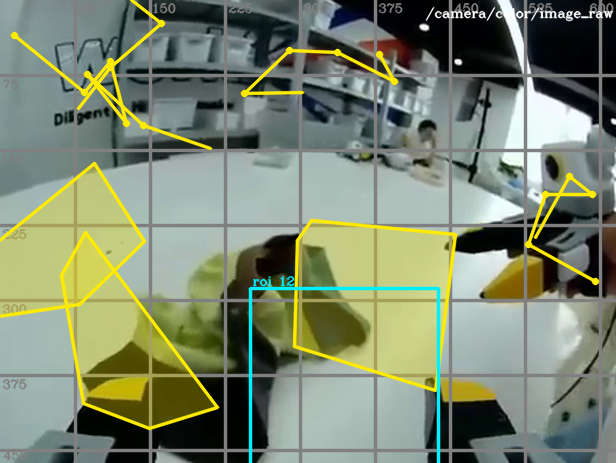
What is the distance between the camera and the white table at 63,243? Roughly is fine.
14 in
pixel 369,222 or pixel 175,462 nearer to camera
Pixel 175,462
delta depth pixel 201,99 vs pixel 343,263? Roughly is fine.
77 in
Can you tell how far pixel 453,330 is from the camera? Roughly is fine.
13 in
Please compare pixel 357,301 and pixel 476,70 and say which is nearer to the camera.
Pixel 357,301
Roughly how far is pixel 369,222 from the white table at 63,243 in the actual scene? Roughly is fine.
25 in
